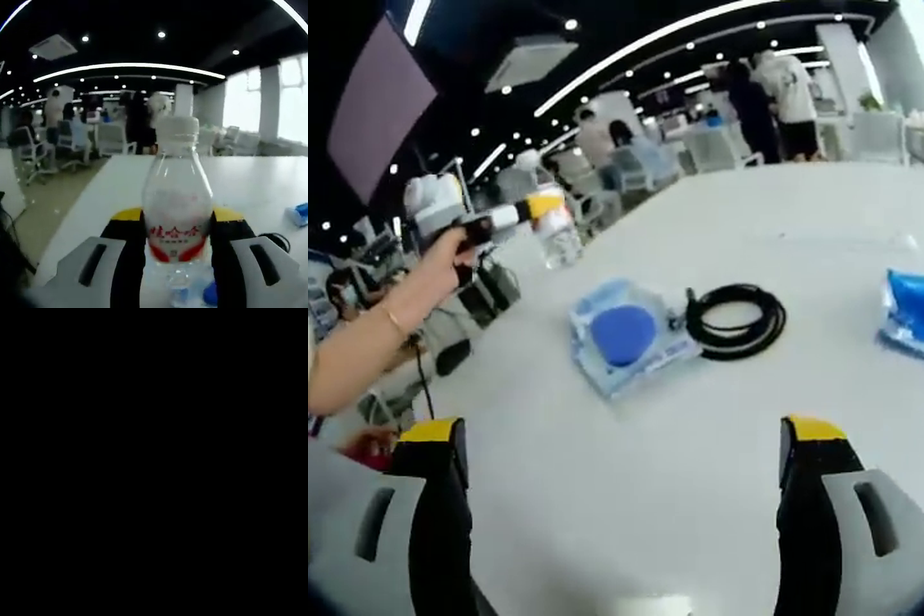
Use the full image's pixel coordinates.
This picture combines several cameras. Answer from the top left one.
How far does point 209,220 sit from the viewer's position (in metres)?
0.080

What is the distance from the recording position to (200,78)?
14.587 ft

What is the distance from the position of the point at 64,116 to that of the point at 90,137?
1012mm

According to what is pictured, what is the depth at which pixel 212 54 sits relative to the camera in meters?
2.618

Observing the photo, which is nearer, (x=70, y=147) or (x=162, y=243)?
(x=162, y=243)

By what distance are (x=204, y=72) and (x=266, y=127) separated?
2452 millimetres

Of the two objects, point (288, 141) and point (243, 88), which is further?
point (243, 88)

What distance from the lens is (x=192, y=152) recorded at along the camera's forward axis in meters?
0.084

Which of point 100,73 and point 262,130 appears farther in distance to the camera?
point 100,73

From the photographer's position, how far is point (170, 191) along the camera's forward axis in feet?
0.256

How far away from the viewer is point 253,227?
249 mm

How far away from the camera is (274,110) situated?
189.3cm

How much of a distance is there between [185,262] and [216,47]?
3.692 m

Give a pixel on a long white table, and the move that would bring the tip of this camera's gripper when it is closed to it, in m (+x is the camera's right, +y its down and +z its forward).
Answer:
[267, 186], offset (0.492, 0.110, 0.327)

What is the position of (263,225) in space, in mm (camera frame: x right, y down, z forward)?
(293, 206, 245)

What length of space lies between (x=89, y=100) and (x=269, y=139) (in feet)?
13.071

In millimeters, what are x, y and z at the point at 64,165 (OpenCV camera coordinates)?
(-1756, 223, 2226)

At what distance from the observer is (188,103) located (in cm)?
529.7
